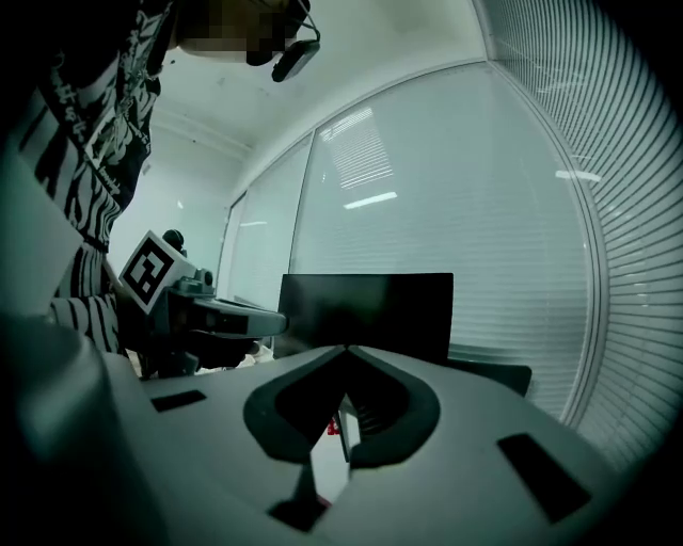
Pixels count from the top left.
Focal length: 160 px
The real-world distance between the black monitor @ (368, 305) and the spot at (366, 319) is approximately 3.4 cm.
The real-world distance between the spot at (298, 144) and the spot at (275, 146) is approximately 64.2 cm.
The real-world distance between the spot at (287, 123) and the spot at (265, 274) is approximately 193.5 cm.
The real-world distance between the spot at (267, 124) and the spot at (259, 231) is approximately 232.9 cm.
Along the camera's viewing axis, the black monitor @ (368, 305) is 37.9 cm out.
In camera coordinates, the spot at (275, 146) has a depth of 159.6 cm.
